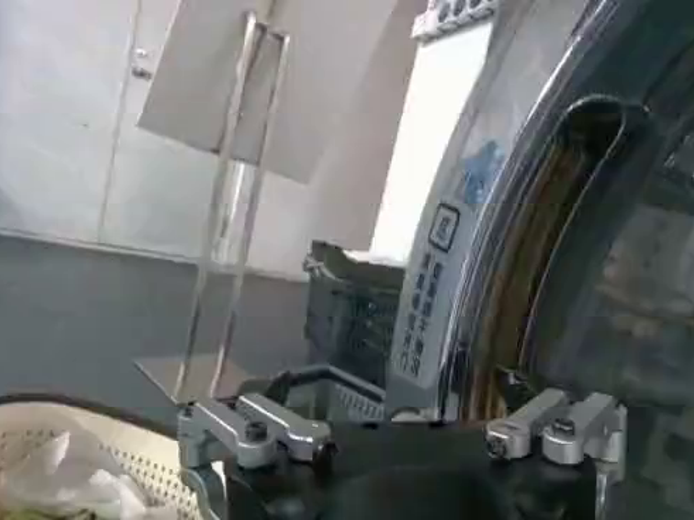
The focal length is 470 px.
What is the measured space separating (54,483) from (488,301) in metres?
0.658

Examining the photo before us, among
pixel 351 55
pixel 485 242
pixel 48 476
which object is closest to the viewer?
pixel 485 242

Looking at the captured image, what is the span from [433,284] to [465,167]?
64 millimetres

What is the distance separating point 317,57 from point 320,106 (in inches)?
5.84

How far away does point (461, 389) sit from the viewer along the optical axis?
0.242 meters

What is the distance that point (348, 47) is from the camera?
151.6 cm

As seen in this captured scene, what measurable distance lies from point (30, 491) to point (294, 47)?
4.115 ft

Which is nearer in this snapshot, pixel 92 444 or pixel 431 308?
pixel 431 308

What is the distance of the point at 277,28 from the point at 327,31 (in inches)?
6.68

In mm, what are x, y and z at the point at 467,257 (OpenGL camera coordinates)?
(61, 1, -236)

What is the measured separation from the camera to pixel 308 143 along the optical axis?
1574mm

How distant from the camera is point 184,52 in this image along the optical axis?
1.255 metres

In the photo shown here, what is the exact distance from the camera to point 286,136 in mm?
1519

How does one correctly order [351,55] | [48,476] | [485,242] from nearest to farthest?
[485,242] → [48,476] → [351,55]

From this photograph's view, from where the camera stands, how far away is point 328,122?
5.190ft

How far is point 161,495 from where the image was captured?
0.641 meters

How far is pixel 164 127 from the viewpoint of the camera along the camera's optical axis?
1.302 m

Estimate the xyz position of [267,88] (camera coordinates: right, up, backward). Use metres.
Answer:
(-0.233, 0.510, -1.416)

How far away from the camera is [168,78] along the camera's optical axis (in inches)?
49.59

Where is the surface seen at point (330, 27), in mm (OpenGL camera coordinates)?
(-50, 715, -1455)

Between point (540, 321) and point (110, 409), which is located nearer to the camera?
point (540, 321)

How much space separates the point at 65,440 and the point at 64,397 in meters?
0.061
